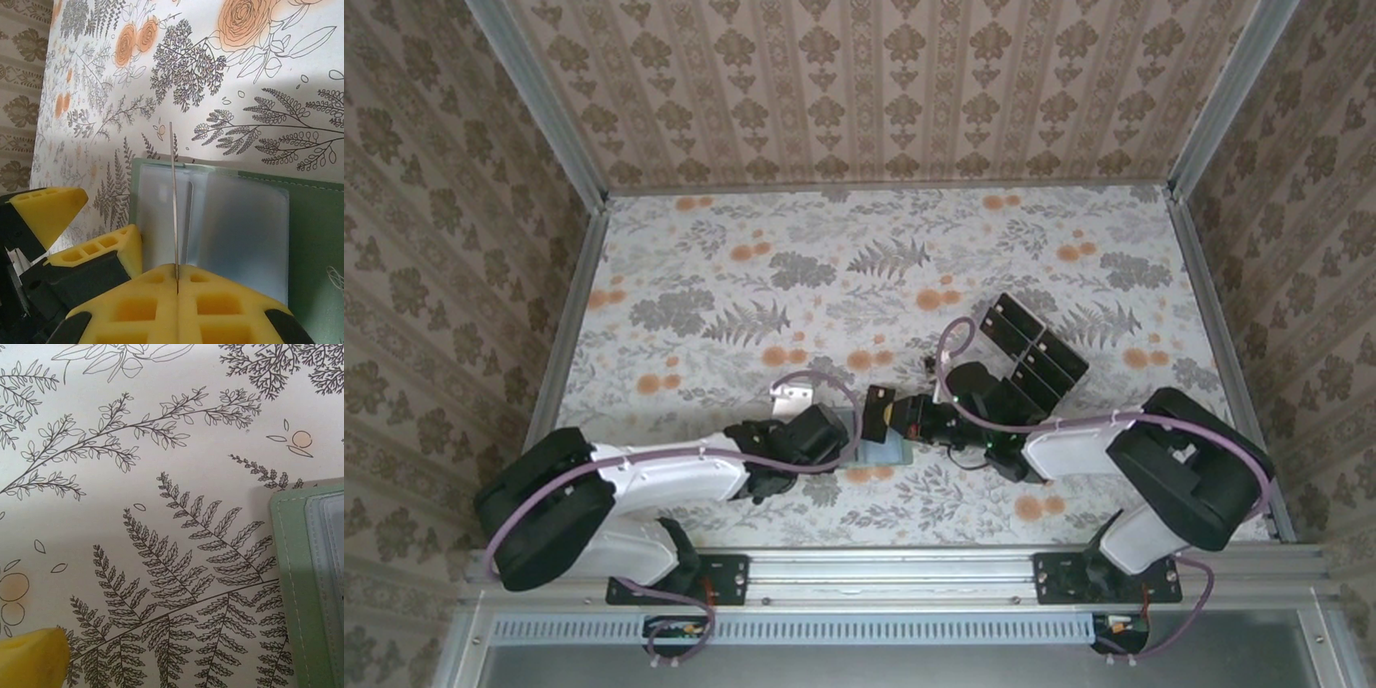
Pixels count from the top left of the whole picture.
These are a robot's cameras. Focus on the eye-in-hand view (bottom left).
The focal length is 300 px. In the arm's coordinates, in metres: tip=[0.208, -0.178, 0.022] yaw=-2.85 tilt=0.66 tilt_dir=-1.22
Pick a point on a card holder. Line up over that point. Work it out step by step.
Card holder: pixel (301, 599)
Where the gripper would land: (218, 634)
Offset right in the image ≈ 0.028 m
Offset up in the image ≈ 0.011 m
Image right, in the arm's axes = (cos(yaw), sin(yaw)) = (cos(-2.85), sin(-2.85)) = (-0.958, -0.287)
Image up, in the arm's axes = (-sin(yaw), cos(yaw)) = (0.287, -0.958)
Move = offset right × image right + offset up × image up = 0.028 × (-0.958, -0.287) + 0.011 × (0.287, -0.958) = (-0.024, -0.019) m
New position = tip + move = (0.208, -0.178) + (-0.024, -0.019) = (0.184, -0.197) m
Length of the move = √((-0.024)² + (-0.019)²) = 0.031 m
Lined up before the move (within 0.02 m)? 0.031 ≥ 0.02, so no
